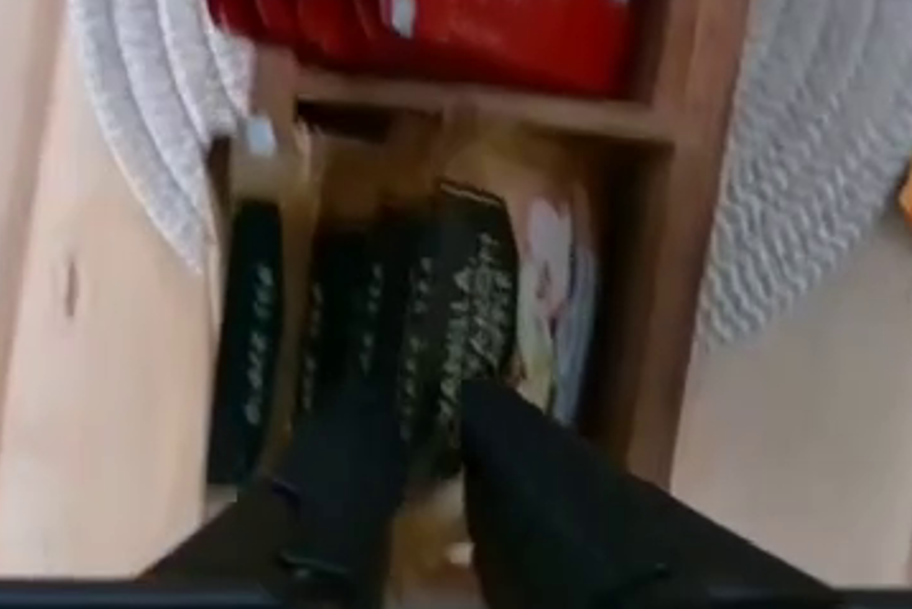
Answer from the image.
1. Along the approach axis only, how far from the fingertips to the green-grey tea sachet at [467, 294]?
1.1cm
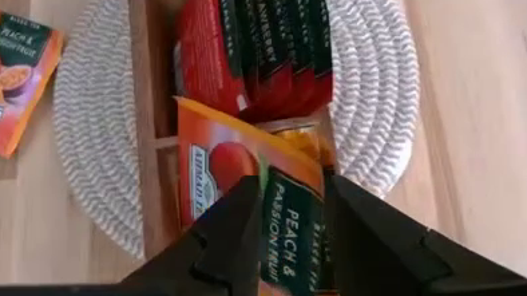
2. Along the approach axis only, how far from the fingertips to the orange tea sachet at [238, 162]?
4.0cm
